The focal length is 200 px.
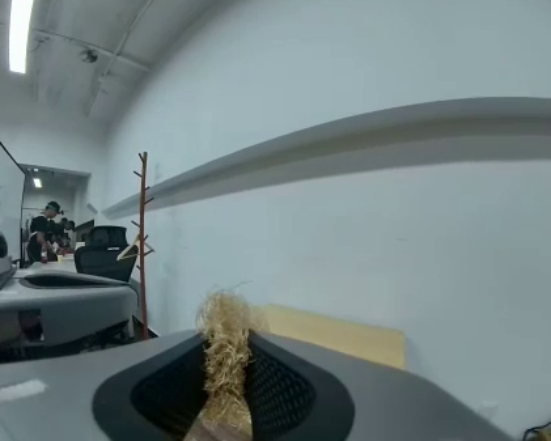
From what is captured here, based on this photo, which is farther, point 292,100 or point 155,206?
point 155,206

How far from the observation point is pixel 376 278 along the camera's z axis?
716mm

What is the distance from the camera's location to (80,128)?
2.07 m

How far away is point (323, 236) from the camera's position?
2.726 feet

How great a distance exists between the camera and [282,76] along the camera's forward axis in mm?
791

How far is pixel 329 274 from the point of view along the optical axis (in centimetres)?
80.7

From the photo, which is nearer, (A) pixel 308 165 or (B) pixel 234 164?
(A) pixel 308 165

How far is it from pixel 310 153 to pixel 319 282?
55.3 cm

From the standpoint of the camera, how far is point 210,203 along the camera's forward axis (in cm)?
118.4

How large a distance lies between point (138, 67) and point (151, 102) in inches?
27.71

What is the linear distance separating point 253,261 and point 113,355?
37.98 inches

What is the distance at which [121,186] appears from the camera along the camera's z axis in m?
1.77

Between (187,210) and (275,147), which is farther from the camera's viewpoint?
(187,210)

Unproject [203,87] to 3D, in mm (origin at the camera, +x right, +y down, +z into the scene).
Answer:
(-423, -875, 1086)

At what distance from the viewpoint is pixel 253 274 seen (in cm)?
99.0

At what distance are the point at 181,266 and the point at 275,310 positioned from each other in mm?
832

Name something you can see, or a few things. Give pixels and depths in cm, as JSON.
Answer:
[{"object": "brush", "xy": [227, 342], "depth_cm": 8.4}, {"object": "table", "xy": [339, 336], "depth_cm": 60.4}]

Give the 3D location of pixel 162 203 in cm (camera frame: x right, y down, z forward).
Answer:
(-93.6, -15.5, 147.5)
